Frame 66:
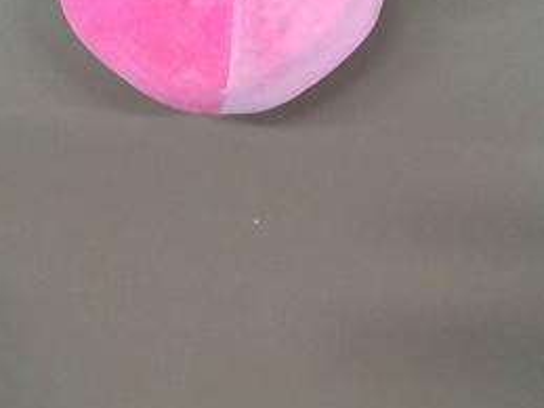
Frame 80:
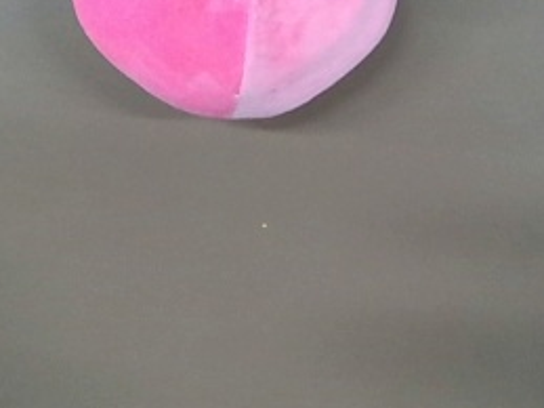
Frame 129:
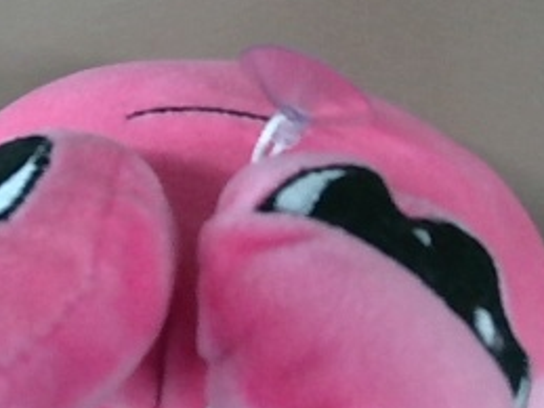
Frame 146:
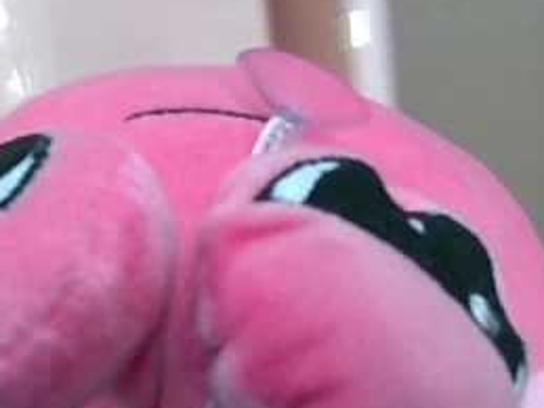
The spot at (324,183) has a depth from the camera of 13.8 centimetres.
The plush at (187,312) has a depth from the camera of 13.5 centimetres.
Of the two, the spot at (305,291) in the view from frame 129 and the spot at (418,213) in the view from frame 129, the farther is the spot at (418,213) in the view from frame 129.
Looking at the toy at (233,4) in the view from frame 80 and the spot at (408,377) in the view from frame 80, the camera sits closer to the toy at (233,4) in the view from frame 80.
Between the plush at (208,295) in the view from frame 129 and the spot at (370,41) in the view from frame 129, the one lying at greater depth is the spot at (370,41) in the view from frame 129.
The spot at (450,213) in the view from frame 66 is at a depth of 56.7 centimetres.
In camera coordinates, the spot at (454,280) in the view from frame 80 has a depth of 57.8 centimetres.
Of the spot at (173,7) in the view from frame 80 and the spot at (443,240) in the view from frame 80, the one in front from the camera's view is the spot at (173,7) in the view from frame 80.
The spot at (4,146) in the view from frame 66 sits 55.8 centimetres from the camera.
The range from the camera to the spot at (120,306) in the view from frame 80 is 58.5 centimetres.
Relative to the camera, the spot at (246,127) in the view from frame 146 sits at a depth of 17.0 centimetres.
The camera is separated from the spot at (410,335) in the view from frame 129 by 11.5 centimetres.
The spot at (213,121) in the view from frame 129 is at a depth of 18.1 centimetres.
